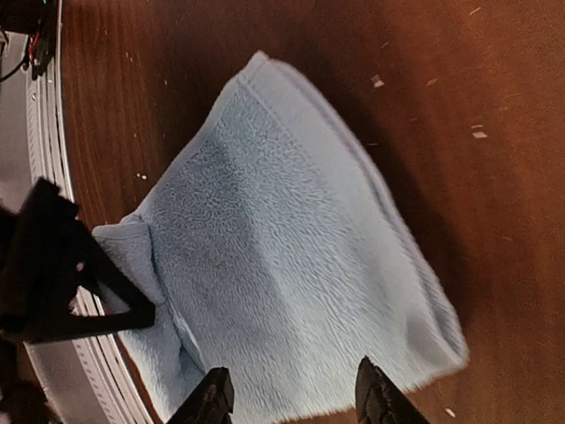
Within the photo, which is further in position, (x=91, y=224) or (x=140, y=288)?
(x=91, y=224)

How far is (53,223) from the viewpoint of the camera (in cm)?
11.8

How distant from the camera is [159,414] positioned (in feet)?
0.509

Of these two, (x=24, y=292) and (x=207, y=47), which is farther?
(x=207, y=47)

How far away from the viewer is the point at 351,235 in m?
0.128

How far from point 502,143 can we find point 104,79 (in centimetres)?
28.4

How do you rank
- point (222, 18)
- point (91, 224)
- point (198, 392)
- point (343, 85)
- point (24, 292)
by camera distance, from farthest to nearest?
point (91, 224) > point (222, 18) > point (343, 85) > point (24, 292) > point (198, 392)

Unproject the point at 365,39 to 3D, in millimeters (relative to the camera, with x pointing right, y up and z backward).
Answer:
(37, 78, -124)

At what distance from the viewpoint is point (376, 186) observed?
0.394 feet

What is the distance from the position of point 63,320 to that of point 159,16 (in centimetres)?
20.5

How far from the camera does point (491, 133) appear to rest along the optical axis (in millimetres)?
104

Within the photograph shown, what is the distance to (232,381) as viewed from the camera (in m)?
0.166

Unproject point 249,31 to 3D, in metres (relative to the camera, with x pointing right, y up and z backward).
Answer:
(-0.018, 0.099, -0.153)

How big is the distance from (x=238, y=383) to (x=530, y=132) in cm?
19.4

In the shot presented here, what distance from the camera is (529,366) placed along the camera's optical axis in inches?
3.95

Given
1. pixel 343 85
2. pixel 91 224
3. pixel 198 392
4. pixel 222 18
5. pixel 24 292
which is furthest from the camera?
pixel 91 224

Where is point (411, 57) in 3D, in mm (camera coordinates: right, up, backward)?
(55, 66, -116)

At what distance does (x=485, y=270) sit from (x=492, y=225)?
1.9cm

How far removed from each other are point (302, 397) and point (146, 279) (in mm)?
114

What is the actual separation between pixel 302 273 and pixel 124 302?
11.1 cm

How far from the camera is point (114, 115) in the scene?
221mm

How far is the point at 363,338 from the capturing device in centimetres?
12.9
